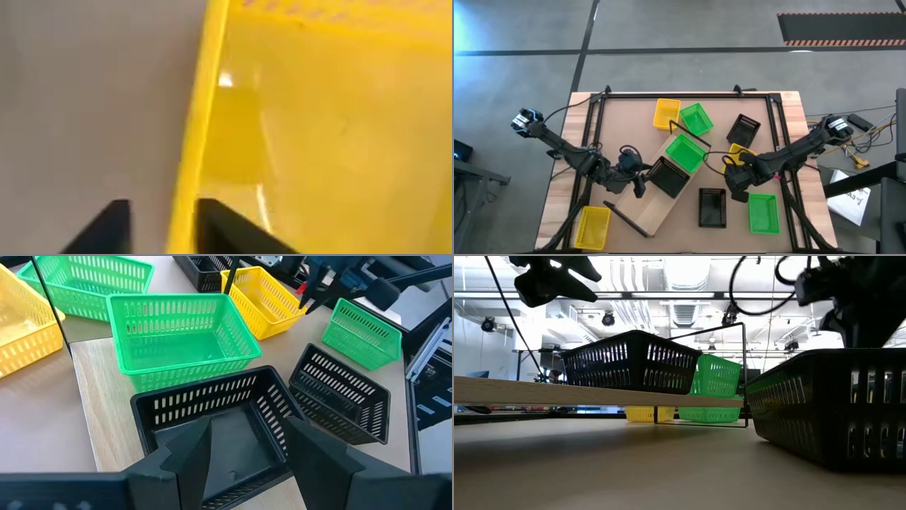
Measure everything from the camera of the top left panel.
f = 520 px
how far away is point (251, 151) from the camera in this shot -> approx. 180 mm
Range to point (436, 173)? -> approx. 199 mm
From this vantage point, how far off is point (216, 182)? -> approx. 178 mm
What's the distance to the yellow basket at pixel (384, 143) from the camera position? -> approx. 192 mm
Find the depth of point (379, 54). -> approx. 186 mm
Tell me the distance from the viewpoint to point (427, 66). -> approx. 191 mm
